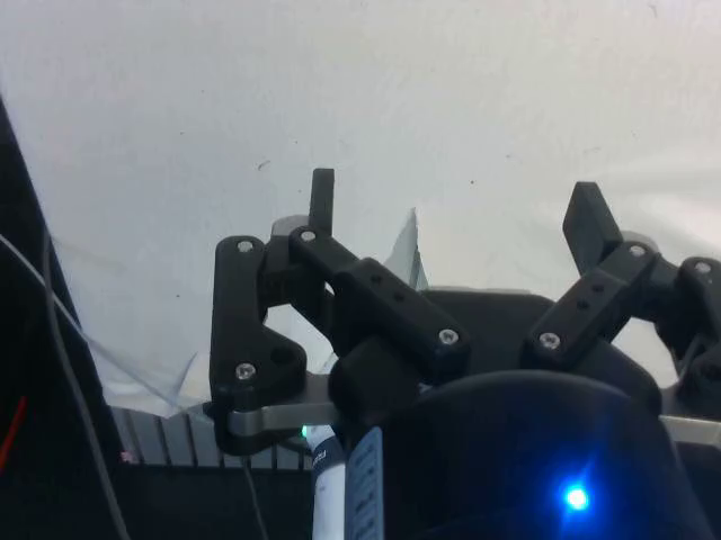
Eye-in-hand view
Give the depth of the spot at (x=220, y=90) relative to the camera. In centimetres, please.
Answer:
60.2 cm
depth of the spot at (x=462, y=141)
In centimetres, please.
Answer:
62.6 cm
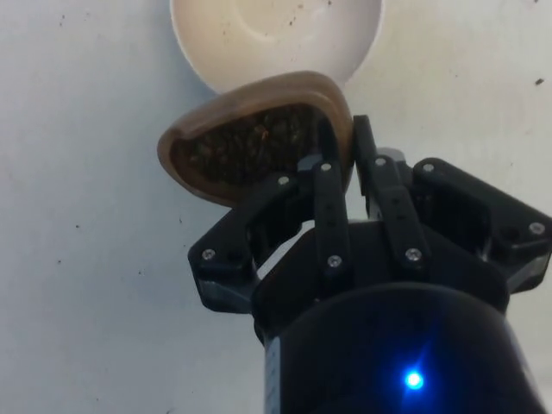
Give the depth of the spot at (x=494, y=153) relative to the camera. In centimetres, please.
Answer:
39.9 cm
depth of the spot at (x=156, y=66)
In centimetres, please.
Answer:
37.3 cm
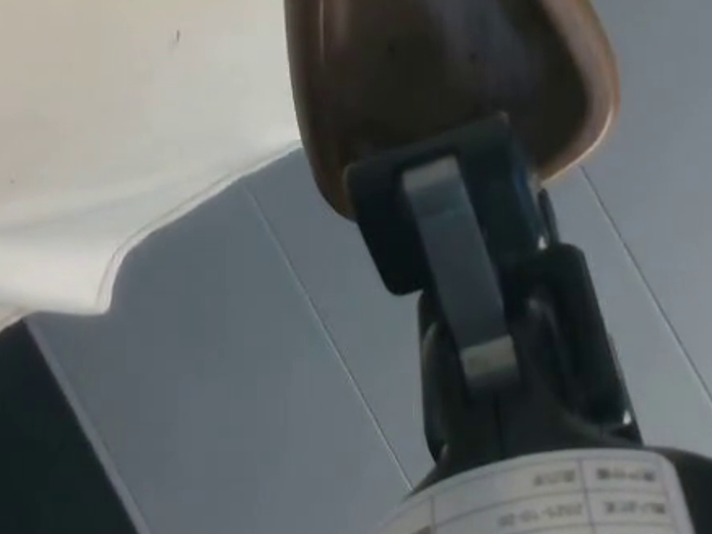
Give the depth of the spot at (x=371, y=330) relative to the camera. In centimetres, please.
Answer:
141.7 cm
depth of the spot at (x=140, y=101)
In centimetres, please.
Answer:
44.0 cm
